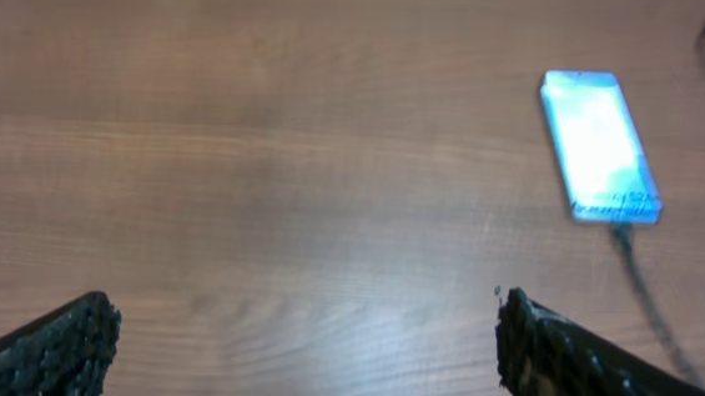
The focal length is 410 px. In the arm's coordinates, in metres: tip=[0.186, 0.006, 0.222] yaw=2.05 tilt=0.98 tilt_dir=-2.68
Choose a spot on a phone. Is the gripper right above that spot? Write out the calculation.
Phone: at (612, 189)
Where the gripper would land: (303, 376)
Error right in the image ≈ 0.277 m
Error up in the image ≈ 0.151 m
Image right, in the arm's axes = (cos(yaw), sin(yaw)) = (cos(2.05), sin(2.05)) = (-0.461, 0.887)
Image up, in the arm's axes = (-sin(yaw), cos(yaw)) = (-0.887, -0.461)
Move = error right × image right + error up × image up = 0.277 × (-0.461, 0.887) + 0.151 × (-0.887, -0.461) = (-0.262, 0.176) m
Target = tip + move = (0.186, 0.006) + (-0.262, 0.176) = (-0.076, 0.182) m
Length of the move = √((-0.262)² + 0.176²) = 0.316 m
Lined up (within 0.02 m)? 0.316 ≥ 0.02, so no
